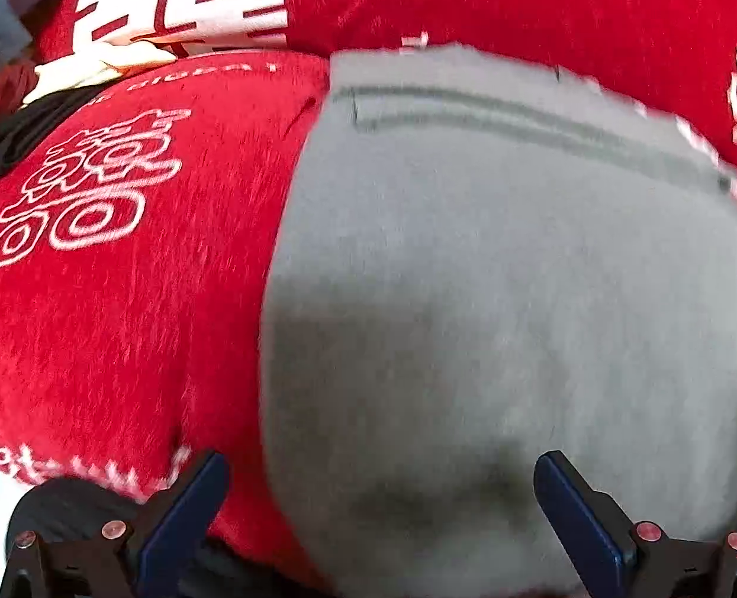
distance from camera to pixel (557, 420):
13 centimeters.
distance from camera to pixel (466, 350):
14 centimeters.
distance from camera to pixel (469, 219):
18 centimeters.
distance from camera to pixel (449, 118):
22 centimeters.
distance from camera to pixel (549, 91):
27 centimeters.
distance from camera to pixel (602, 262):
16 centimeters.
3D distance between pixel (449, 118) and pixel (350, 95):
7 centimeters.
